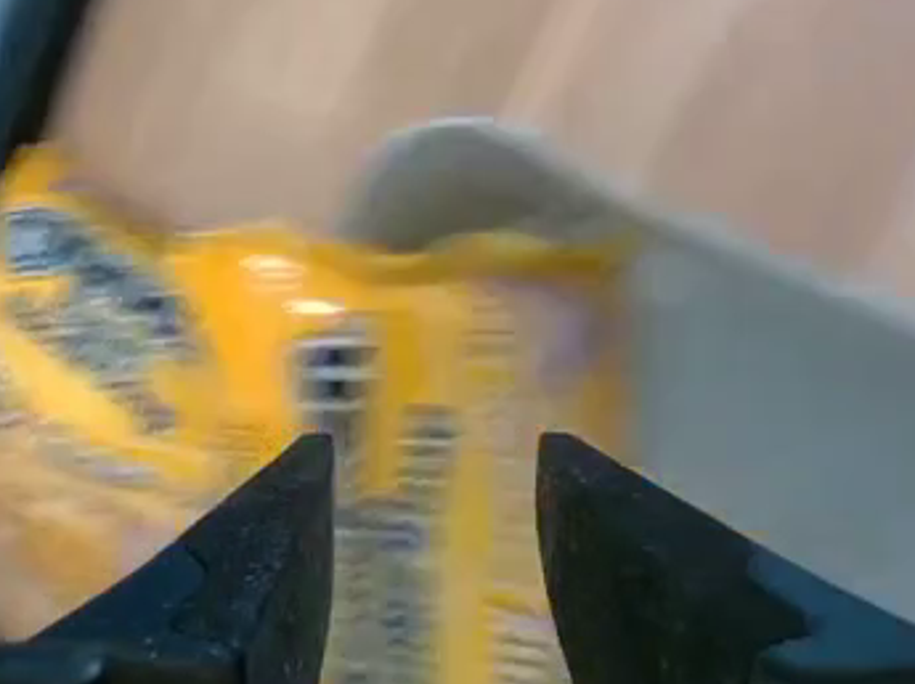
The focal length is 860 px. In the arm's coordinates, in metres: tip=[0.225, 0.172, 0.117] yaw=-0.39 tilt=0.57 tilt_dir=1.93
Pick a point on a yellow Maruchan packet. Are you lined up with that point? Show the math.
Yellow Maruchan packet: pixel (136, 359)
Where the gripper would land: (587, 412)
Gap right in the picture: about -0.122 m
Gap up in the picture: about 0.015 m
Picture right, in the arm's axes = (cos(yaw), sin(yaw)) = (cos(-0.39), sin(-0.39)) = (0.925, -0.380)
Picture up, in the arm's axes = (-sin(yaw), cos(yaw)) = (0.380, 0.925)
Move = gap right * picture right + gap up * picture up = -0.122 * (0.925, -0.380) + 0.015 * (0.380, 0.925) = (-0.107, 0.060) m
New position = tip + move = (0.225, 0.172) + (-0.107, 0.060) = (0.118, 0.232) m
Length of the move = sqrt((-0.107)^2 + 0.060^2) = 0.123 m
Lined up (within 0.02 m)? 0.123 >= 0.02, so no
